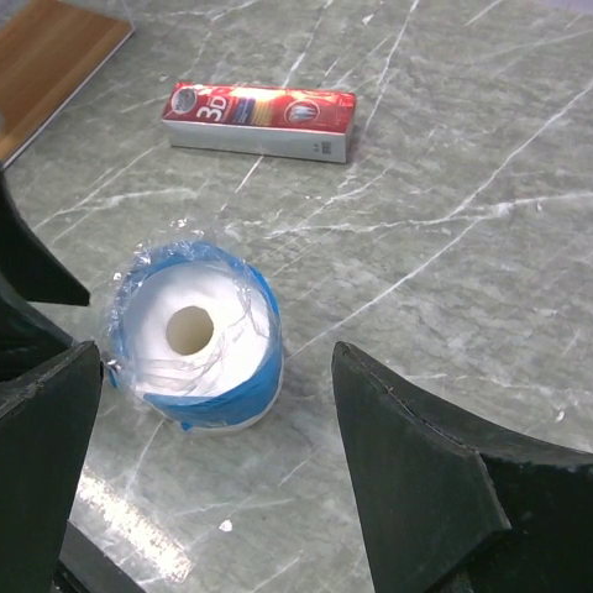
(1) Left of the end effector or right of it, where's the roll located at (193,340)?
Solution: left
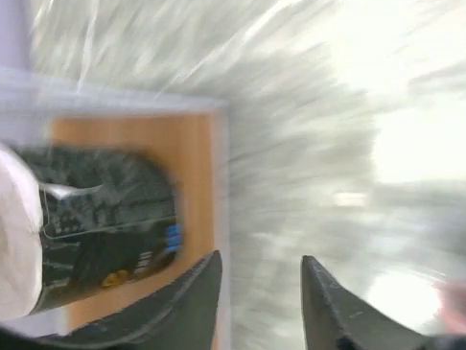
(2) Left of the end effector or right of it, where's the lowest wooden board located at (137,140)?
Solution: left
